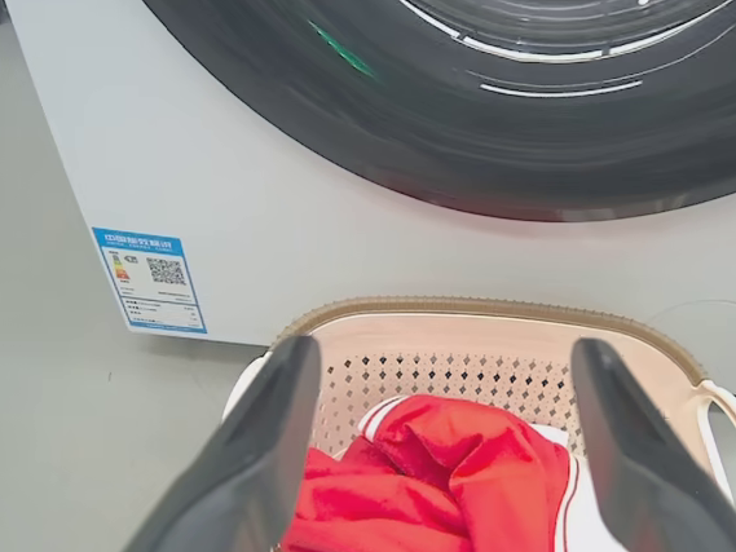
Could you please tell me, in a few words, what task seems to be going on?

Doing the laundry

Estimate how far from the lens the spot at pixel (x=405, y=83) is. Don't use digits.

Three hundred twenty-four millimetres

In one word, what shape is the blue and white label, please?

Rectangular

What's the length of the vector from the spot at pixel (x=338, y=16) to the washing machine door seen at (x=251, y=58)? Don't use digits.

Forty-eight millimetres

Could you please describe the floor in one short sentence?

The floor is plain, smooth and grey.

